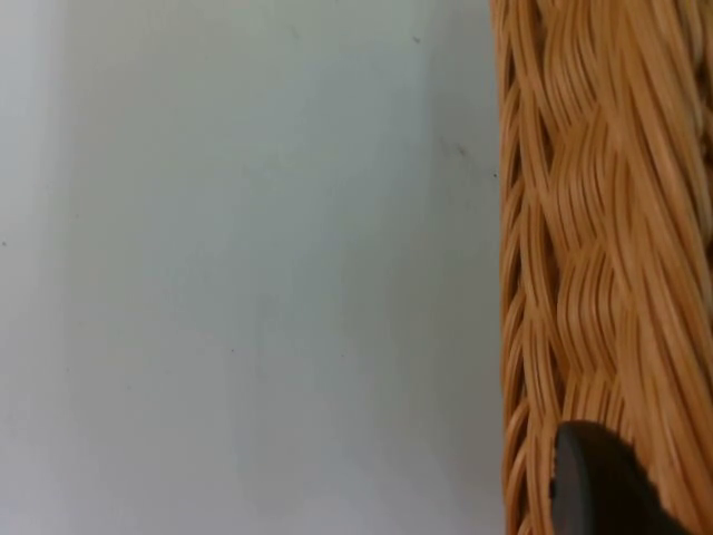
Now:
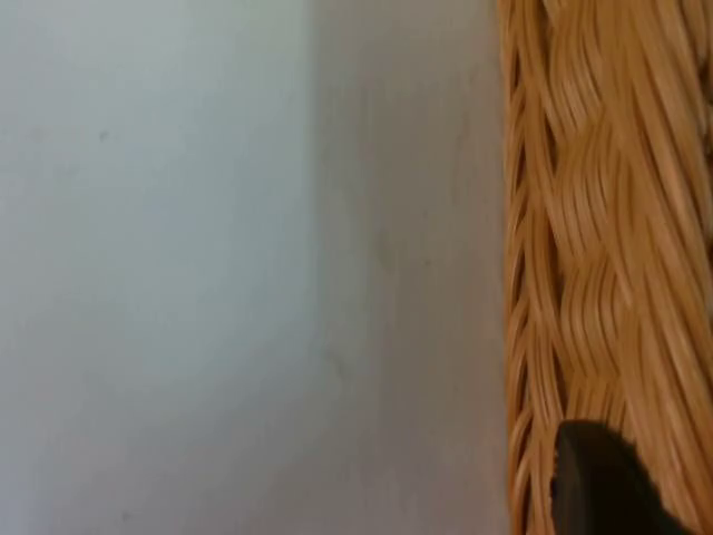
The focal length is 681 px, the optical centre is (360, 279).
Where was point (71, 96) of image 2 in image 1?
out of view
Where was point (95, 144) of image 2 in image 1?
out of view
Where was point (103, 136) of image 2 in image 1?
out of view
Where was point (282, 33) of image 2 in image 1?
out of view
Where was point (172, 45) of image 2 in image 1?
out of view
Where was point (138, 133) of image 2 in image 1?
out of view
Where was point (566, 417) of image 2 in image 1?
moved
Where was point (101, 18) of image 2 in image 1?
out of view
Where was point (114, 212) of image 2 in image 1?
out of view
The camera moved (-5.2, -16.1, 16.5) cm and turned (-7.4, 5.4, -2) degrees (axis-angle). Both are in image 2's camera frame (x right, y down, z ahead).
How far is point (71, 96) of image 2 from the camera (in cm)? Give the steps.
Same point in image 1: out of view, so can't triangulate
Depth by eye ≈ 11.2 cm
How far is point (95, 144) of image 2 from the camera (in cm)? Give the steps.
Same point in image 1: out of view, so can't triangulate
Depth by eye ≈ 11.3 cm
